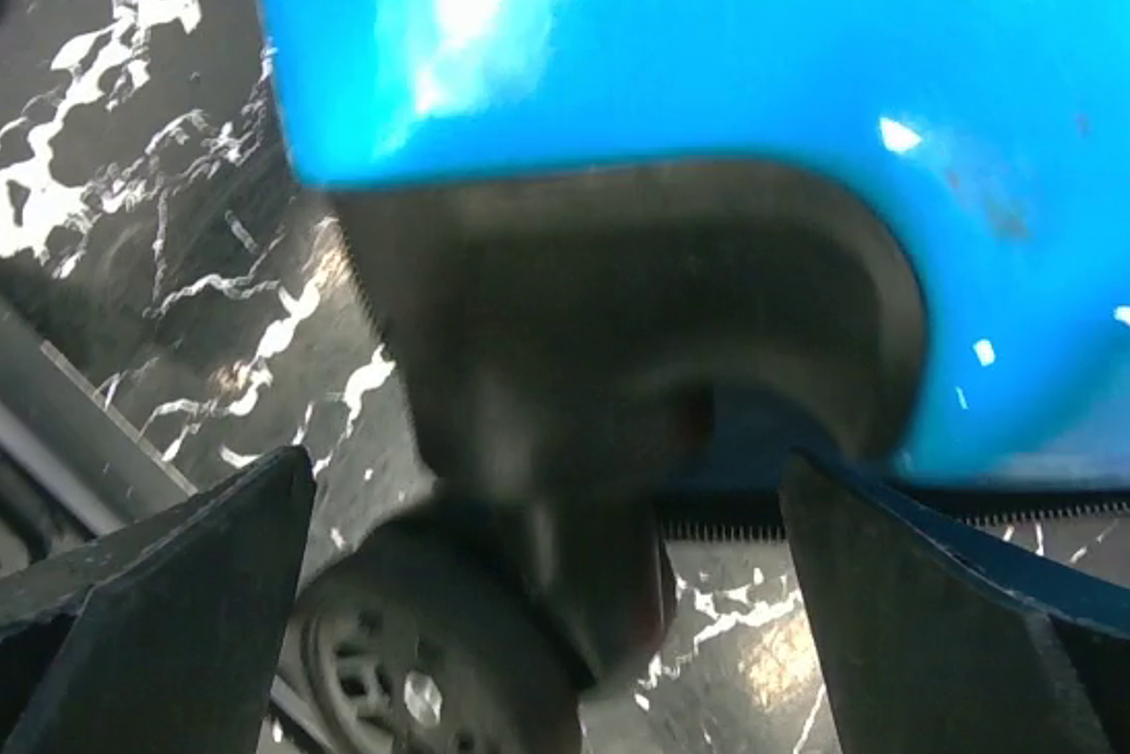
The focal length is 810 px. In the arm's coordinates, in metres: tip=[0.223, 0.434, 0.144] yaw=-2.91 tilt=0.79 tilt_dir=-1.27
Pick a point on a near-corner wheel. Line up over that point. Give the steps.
Near-corner wheel: pixel (434, 713)
Going straight down, the gripper lands at: (546, 467)
Error right in the picture ≈ -0.017 m
Error up in the picture ≈ -0.039 m
Picture right, in the arm's axes = (cos(yaw), sin(yaw)) = (cos(-2.91), sin(-2.91)) = (-0.973, -0.230)
Picture up, in the arm's axes = (-sin(yaw), cos(yaw)) = (0.230, -0.973)
Move = error right * picture right + error up * picture up = -0.017 * (-0.973, -0.230) + (-0.039) * (0.230, -0.973) = (0.008, 0.042) m
Goal = tip + move = (0.223, 0.434) + (0.008, 0.042) = (0.231, 0.476) m
Length of the move = sqrt(0.008^2 + 0.042^2) = 0.043 m
Lined up already (within 0.02 m)? 0.043 >= 0.02, so no
